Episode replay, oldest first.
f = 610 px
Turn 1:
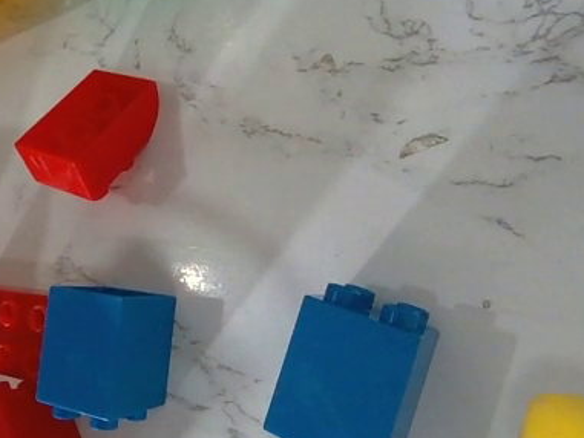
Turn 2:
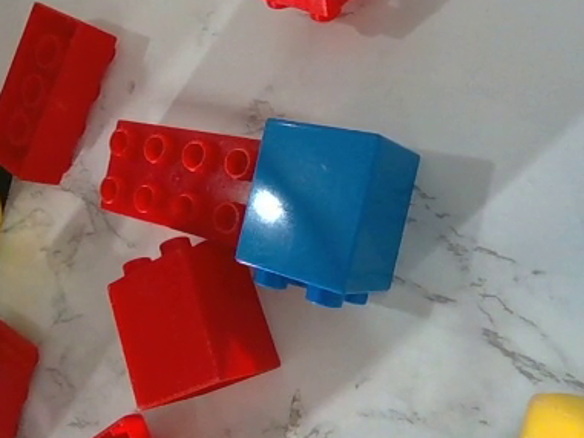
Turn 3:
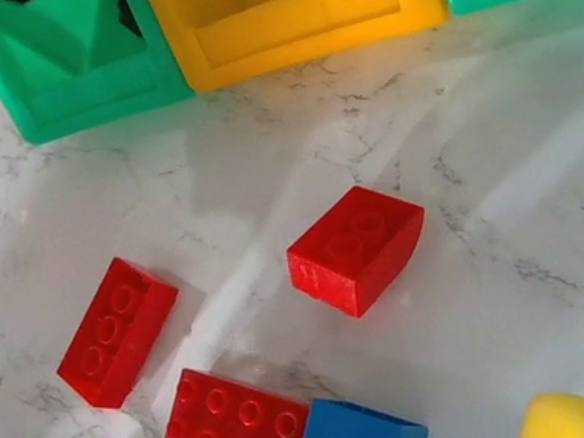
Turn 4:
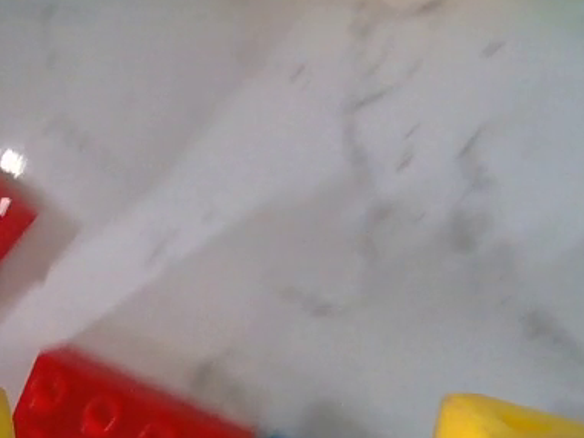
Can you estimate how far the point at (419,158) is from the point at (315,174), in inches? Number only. 1.2
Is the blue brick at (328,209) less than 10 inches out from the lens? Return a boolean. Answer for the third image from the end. true
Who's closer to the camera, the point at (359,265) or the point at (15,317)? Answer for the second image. point at (359,265)
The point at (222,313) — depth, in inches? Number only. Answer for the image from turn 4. 7.1
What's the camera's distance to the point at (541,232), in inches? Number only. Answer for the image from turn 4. 7.2
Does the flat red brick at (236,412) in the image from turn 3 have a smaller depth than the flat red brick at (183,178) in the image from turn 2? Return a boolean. false
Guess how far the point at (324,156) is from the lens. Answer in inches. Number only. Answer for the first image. 7.9
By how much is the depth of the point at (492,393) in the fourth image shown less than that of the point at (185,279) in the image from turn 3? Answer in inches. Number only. 4.5
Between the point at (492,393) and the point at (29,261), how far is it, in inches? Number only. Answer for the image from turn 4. 5.6
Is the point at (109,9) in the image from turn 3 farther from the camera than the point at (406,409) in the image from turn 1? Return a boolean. true
